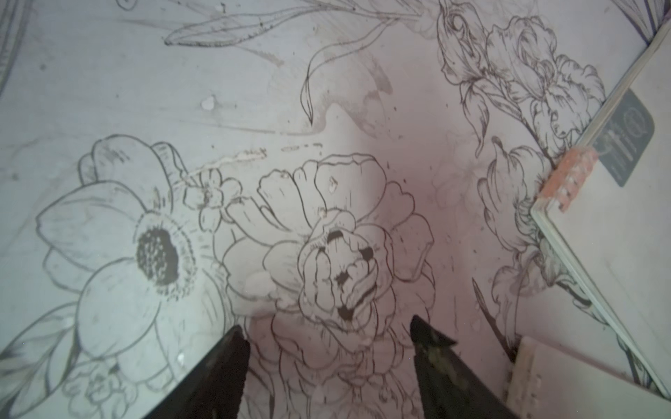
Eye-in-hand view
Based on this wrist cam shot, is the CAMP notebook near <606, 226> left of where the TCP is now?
no
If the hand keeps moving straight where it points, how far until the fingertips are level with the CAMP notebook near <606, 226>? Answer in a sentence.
Looking down the gripper's axis, the fingertips are behind the CAMP notebook near <606, 226> by 67 mm.
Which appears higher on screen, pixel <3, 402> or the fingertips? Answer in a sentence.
The fingertips are higher in the shot.
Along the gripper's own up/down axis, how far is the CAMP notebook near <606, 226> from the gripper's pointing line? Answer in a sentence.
Looking through the wrist camera, the vertical separation between the gripper's forward line and the CAMP notebook near <606, 226> is 10 mm up.
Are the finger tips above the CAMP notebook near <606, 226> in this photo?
No.
